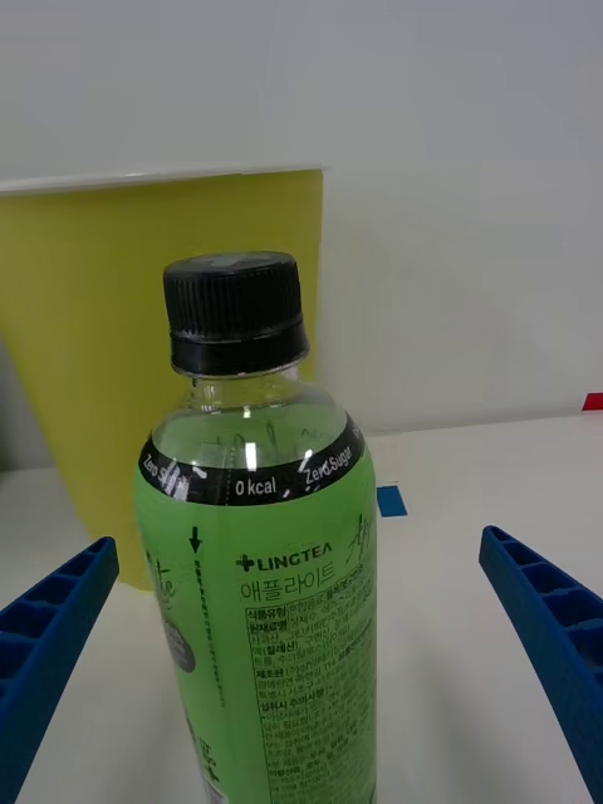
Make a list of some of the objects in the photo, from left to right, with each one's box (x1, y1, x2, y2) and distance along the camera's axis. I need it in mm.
- yellow paper cup: [0, 170, 323, 588]; 218 mm
- green plastic bottle: [134, 253, 377, 804]; 103 mm

